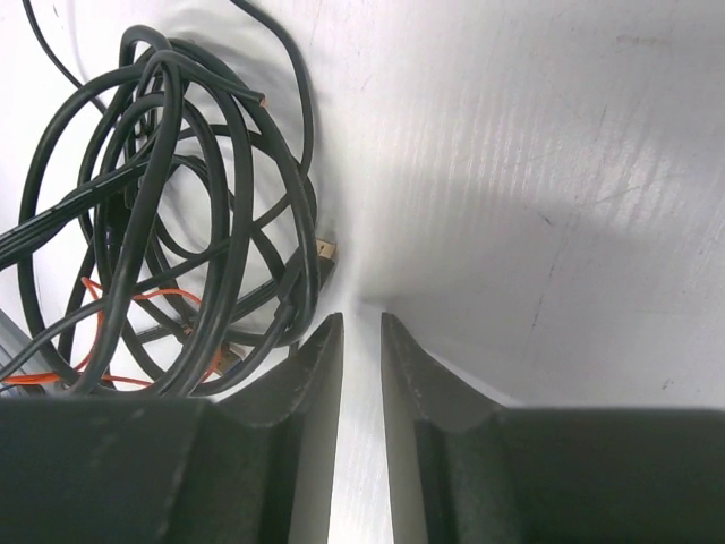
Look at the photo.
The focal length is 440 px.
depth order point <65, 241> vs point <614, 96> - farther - Point <65, 241>.
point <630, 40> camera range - 9.7 cm.
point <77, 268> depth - 30.1 cm.
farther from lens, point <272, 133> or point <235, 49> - Point <235, 49>.
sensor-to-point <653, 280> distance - 10.3 cm.
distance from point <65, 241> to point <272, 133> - 24.5 cm.
